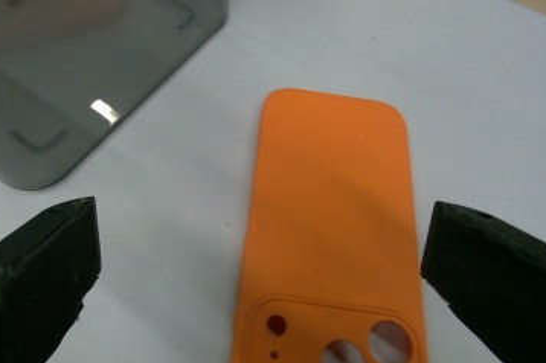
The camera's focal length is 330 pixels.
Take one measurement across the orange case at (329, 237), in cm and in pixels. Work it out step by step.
Physical size: about 11.9 cm
Edges: (329, 95), (329, 343)
Size in pixels = 343 - 95 = 248 px
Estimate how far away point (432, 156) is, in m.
0.174
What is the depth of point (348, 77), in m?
0.193
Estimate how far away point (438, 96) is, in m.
0.190
